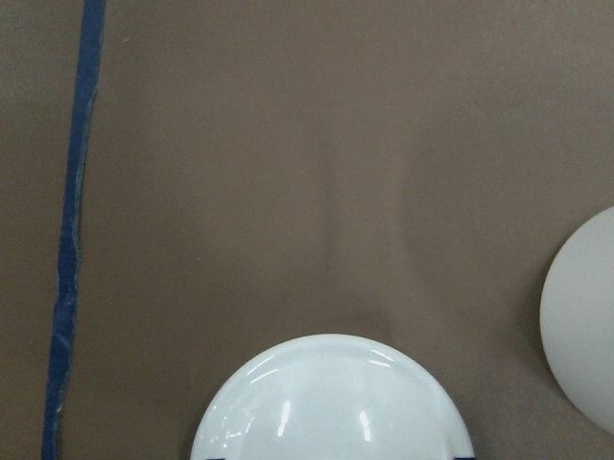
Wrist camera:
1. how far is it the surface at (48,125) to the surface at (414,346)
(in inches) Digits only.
7.0
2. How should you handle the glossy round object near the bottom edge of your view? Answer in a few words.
Gently, as it may be breakable
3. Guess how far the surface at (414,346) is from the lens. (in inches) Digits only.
7.2
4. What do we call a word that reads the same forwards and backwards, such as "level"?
It is called a palindrome.
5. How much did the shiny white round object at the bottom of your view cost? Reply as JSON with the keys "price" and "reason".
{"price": null, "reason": "The photo doesn't show what it cost."}
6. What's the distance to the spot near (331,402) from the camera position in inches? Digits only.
6.7
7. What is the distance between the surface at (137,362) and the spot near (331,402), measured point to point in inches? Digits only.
3.2
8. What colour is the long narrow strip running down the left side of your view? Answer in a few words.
Dark blue
